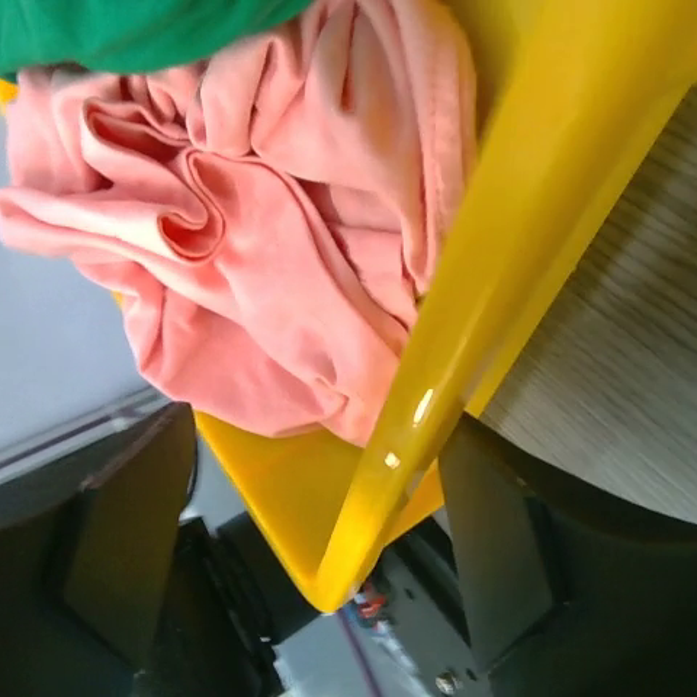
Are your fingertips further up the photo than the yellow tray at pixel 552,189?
no
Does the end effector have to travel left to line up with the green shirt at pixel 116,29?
yes
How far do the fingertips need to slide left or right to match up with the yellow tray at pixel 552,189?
3.3 cm to the right
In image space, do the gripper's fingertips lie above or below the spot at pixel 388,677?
above
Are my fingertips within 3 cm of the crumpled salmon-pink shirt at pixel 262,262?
no
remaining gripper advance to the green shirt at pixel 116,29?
approximately 6.4 cm
